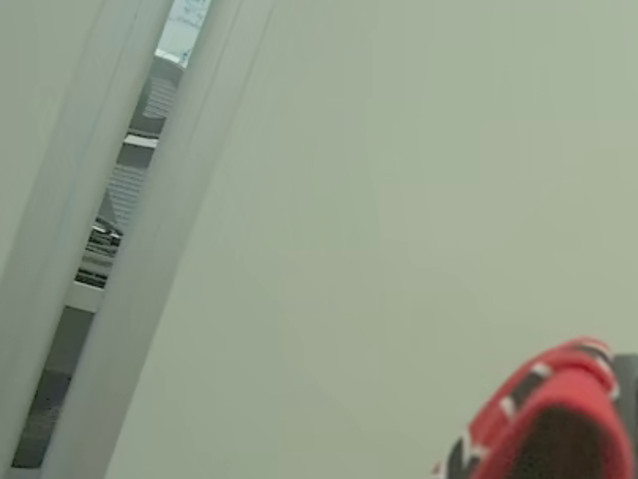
Q1. Quick check: how far is point [165, 171] from point [352, 448], in inches? Reply in plain English.
A1. Roughly 9.3 inches.

Q2. Find the real distance, not the image one, between point [199, 361] and point [488, 346]. I need it in inches. Reply in plain English.
A2. approx 8.6 inches

Q3. Is point [0, 269] nearer than 10 inches to the camera or not?
A3. nope

Q4. Distance from camera to point [488, 346]: does it exceed 43 inches?
A4. nope

Q5. What's the z-distance of point [165, 171] from the camera, in inches? Reply in plain English.
A5. Its depth is about 22.7 inches.

Q6. Tell me the distance from the viewpoint to point [199, 361]. I need it in inches. Reply in plain English.
A6. Roughly 22.9 inches from the viewpoint.

Q7. the camera and point [169, 37] less than 16 inches apart?
A7. nope

